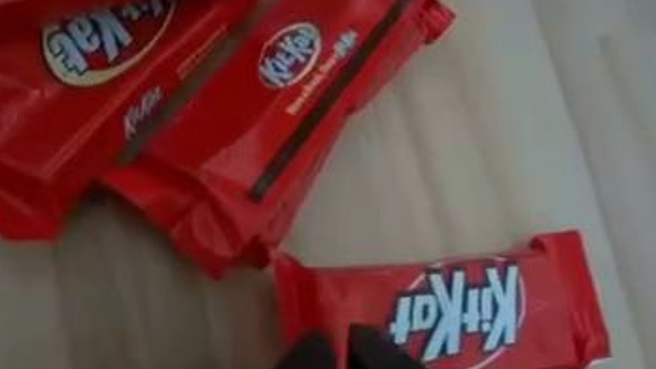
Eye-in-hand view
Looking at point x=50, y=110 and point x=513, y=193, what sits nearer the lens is point x=50, y=110.
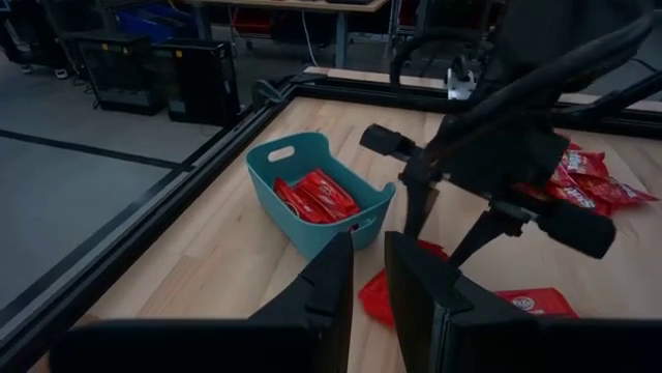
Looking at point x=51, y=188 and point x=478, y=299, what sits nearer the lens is point x=478, y=299.
